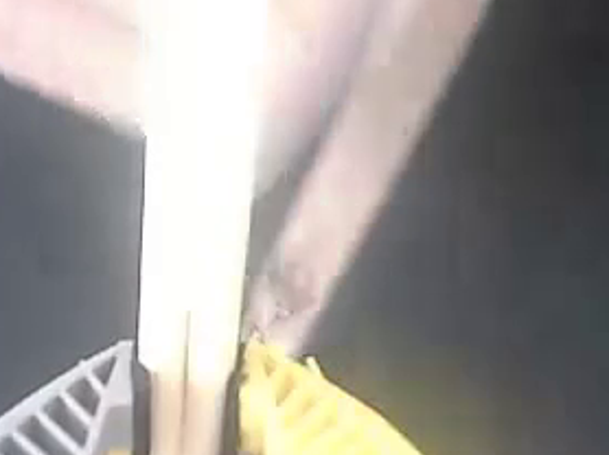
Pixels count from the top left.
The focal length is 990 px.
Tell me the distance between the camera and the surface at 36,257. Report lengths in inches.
12.6

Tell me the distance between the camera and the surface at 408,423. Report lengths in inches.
10.3

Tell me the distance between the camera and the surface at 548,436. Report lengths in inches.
9.8

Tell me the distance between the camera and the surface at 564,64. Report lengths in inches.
10.2

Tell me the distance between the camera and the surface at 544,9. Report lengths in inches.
10.4

